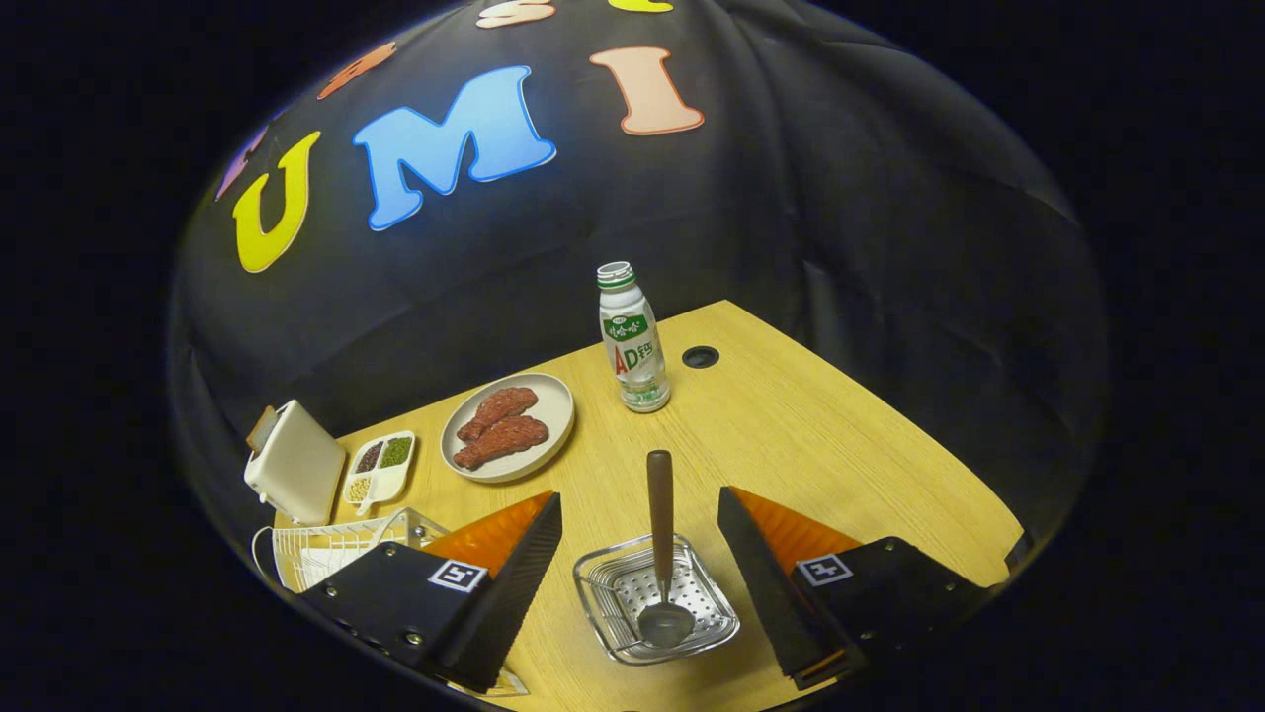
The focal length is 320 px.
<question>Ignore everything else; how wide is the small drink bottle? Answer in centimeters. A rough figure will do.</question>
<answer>6</answer>
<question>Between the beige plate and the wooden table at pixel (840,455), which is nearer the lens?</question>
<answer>wooden table</answer>
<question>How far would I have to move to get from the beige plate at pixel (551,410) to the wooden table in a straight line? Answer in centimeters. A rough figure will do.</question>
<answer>35</answer>
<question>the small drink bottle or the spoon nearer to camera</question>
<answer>spoon</answer>
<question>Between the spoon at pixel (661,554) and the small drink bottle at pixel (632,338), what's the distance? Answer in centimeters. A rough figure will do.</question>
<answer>22</answer>
